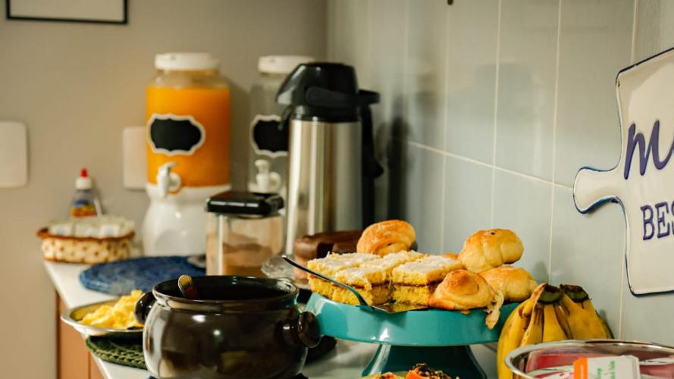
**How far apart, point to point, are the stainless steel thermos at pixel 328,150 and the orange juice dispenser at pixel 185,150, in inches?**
roughly 19 in

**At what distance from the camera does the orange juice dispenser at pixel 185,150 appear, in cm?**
roughly 296 cm

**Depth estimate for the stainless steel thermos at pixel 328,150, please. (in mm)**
roughly 2596 mm

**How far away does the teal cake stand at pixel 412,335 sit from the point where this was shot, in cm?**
roughly 193 cm

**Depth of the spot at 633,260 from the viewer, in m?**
roughly 1.86 m

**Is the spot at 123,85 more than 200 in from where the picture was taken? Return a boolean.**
false

